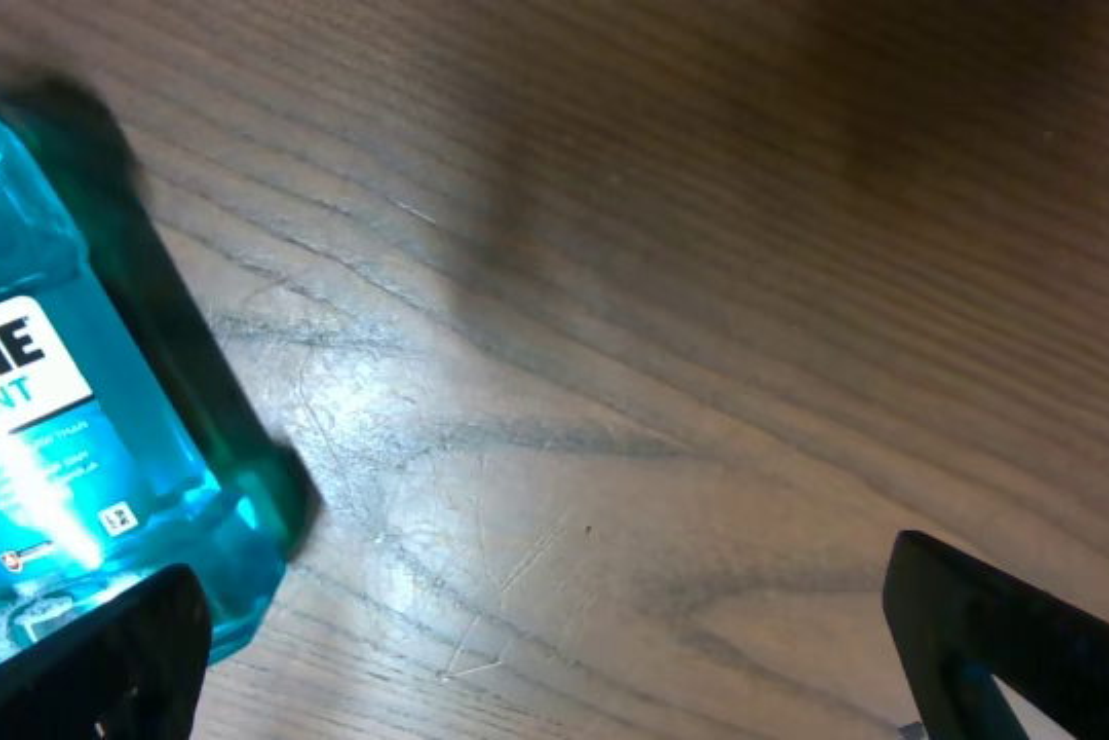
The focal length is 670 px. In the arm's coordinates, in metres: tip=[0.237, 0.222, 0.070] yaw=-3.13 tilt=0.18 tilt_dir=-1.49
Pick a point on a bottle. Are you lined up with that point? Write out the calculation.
Bottle: at (56, 490)
Going straight down, the gripper lands at: (533, 426)
Gap right in the image ≈ -0.103 m
Gap up in the image ≈ -0.004 m
Image right, in the arm's axes = (cos(yaw), sin(yaw)) = (cos(-3.13), sin(-3.13)) = (-1.000, -0.012)
Image up, in the arm's axes = (-sin(yaw), cos(yaw)) = (0.012, -1.000)
Move = gap right × image right + gap up × image up = -0.103 × (-1.000, -0.012) + (-0.004) × (0.012, -1.000) = (0.103, 0.005) m
Goal = tip + move = (0.237, 0.222) + (0.103, 0.005) = (0.340, 0.227) m
Distance to move = √(0.103² + 0.005²) = 0.103 m
Lined up (within 0.02 m)? 0.103 ≥ 0.02, so no
